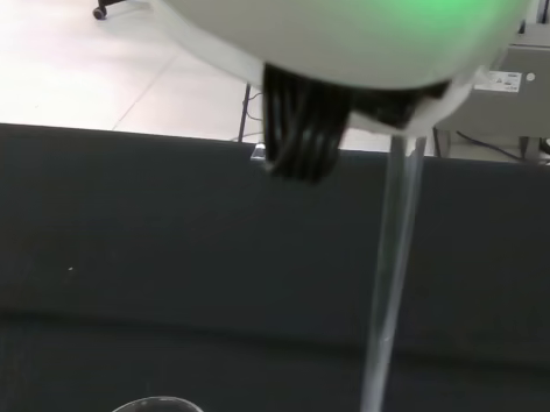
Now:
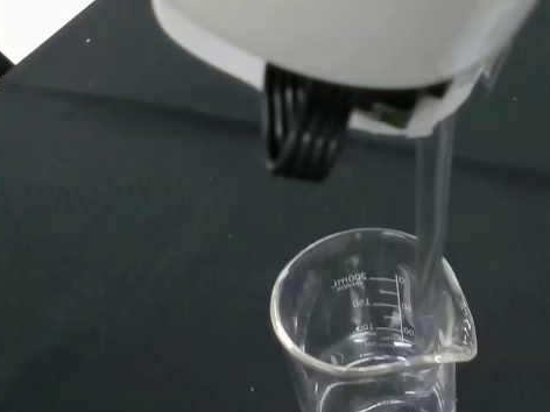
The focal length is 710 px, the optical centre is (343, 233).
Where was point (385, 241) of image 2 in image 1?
[162, 405]
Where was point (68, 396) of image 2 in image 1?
out of view
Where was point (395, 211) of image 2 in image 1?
[173, 378]
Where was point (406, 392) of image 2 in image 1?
out of view
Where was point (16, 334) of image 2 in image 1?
out of view
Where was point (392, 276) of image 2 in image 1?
out of view
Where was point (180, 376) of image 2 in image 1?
out of view
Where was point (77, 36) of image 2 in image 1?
out of view
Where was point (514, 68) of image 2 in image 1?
[259, 260]
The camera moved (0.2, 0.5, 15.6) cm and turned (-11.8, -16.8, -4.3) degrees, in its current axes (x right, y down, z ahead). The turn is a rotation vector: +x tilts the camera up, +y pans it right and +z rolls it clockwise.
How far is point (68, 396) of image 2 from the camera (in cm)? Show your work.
Match in image 1: out of view, so can't triangulate
Depth by eye ≈ 35.1 cm
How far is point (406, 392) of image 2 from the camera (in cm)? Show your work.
Match in image 1: out of view, so can't triangulate
Depth by eye ≈ 24.5 cm
